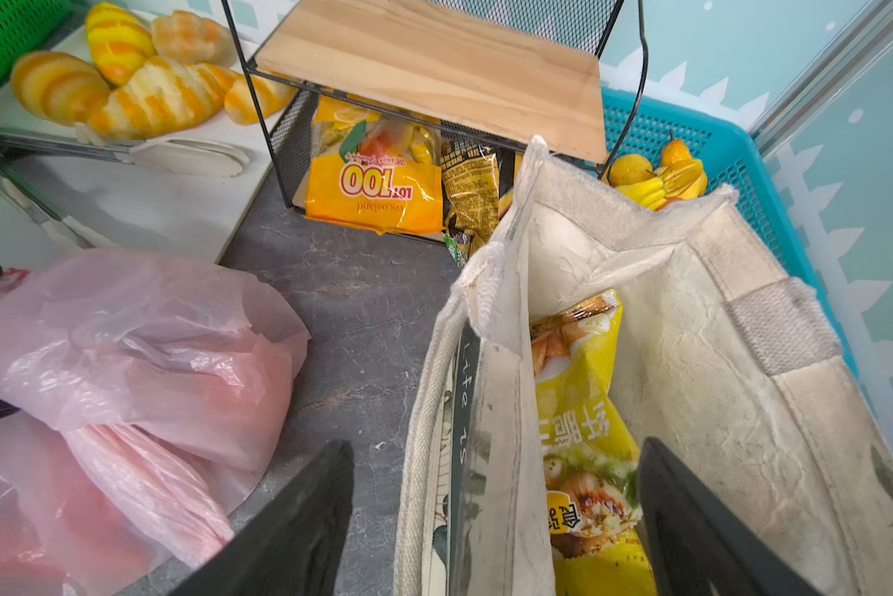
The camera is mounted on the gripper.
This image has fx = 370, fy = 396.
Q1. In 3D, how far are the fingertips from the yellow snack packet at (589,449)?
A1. Around 12.1 cm

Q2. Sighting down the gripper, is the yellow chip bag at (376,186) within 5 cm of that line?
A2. No

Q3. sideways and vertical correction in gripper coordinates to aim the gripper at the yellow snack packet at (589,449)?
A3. 5.2 cm right / 8.5 cm down

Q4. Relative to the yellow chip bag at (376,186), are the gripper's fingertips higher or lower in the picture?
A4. Lower

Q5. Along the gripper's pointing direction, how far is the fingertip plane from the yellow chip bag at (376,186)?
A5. Around 28.5 cm

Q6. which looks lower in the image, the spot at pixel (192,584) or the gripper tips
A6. The spot at pixel (192,584)

